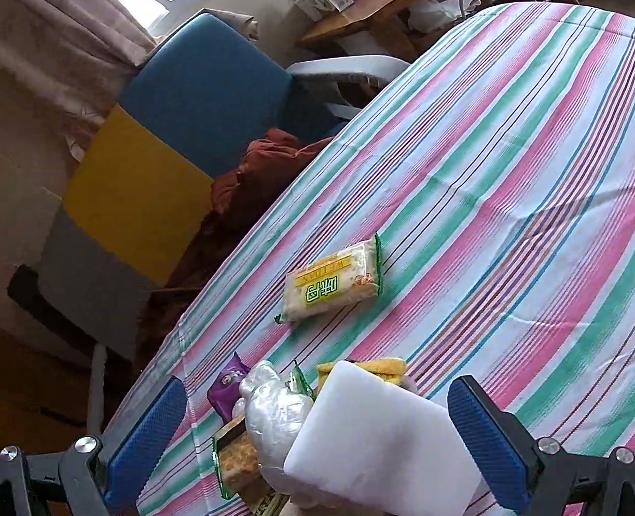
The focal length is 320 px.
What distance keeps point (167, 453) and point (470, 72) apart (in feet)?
1.948

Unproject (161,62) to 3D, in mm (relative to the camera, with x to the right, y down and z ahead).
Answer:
(-443, -574, 712)

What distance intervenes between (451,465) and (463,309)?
0.338 feet

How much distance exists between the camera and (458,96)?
0.962ft

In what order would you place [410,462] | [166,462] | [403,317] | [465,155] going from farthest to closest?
[166,462] → [465,155] → [403,317] → [410,462]

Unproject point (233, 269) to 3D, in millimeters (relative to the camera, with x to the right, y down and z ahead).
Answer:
(-112, 15, 415)

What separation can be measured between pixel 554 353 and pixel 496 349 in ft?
0.122

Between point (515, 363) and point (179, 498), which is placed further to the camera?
point (179, 498)

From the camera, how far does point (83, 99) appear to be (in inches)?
30.11

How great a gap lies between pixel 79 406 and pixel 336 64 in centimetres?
166.6

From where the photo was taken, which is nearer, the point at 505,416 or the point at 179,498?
the point at 505,416

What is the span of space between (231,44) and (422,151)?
75.9cm

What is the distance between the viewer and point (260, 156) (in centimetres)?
45.0

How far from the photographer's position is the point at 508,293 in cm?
17.3

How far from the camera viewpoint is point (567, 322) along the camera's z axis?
5.38 inches

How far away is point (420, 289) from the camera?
221 mm

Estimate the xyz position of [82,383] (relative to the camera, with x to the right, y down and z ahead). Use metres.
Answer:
(-1.182, 0.605, 1.185)

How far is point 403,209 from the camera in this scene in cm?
27.0

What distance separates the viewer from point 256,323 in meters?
0.326

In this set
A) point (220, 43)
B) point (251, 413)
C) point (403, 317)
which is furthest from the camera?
point (220, 43)

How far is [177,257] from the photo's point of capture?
92.2cm

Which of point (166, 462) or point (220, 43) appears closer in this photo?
point (166, 462)

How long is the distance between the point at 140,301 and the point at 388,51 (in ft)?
3.537
